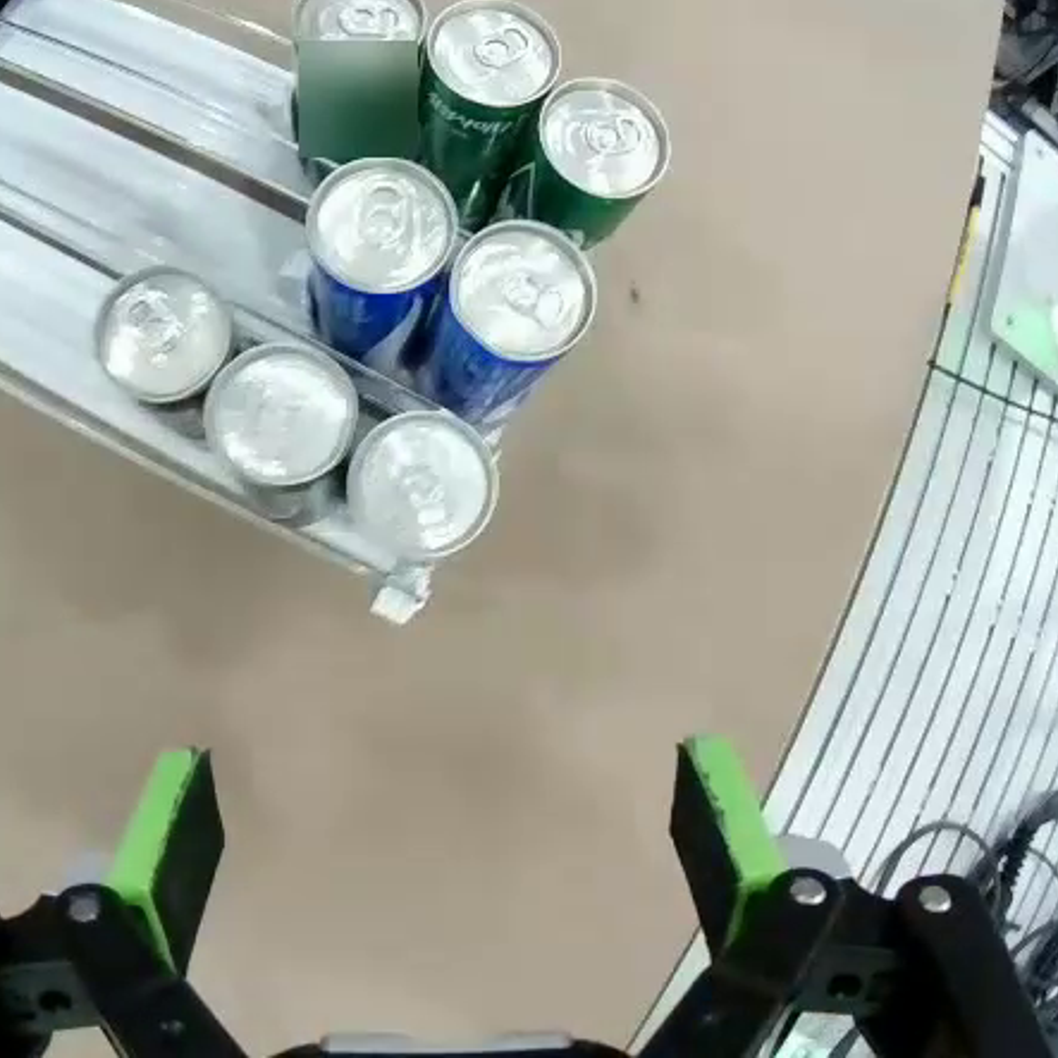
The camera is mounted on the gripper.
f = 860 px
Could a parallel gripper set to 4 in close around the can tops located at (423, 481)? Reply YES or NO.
YES.
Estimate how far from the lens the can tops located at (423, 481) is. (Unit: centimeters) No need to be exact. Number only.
30
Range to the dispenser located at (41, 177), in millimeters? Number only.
406
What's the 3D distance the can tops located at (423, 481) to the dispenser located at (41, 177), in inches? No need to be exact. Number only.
11
